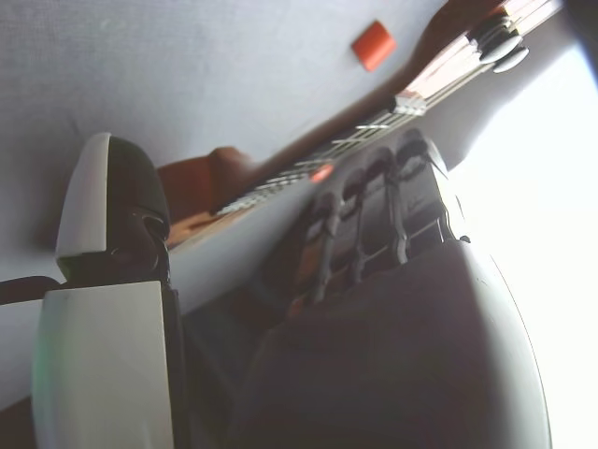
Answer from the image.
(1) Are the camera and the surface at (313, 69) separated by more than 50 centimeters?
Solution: Nope.
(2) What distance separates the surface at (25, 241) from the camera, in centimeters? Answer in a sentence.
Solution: The surface at (25, 241) lies at roughly 20.5 centimeters from the camera.
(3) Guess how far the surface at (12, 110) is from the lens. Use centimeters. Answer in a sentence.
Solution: The surface at (12, 110) appears at a camera distance of 13.0 centimeters.
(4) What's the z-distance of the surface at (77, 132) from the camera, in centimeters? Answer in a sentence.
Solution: The z-distance from the camera to the surface at (77, 132) is 16.1 centimeters.
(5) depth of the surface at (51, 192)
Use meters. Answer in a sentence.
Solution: The surface at (51, 192) is at a depth of 0.184 meters.
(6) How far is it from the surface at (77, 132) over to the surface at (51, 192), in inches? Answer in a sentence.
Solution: The segment joining the surface at (77, 132) and the surface at (51, 192) has a length of 2.0 inches.
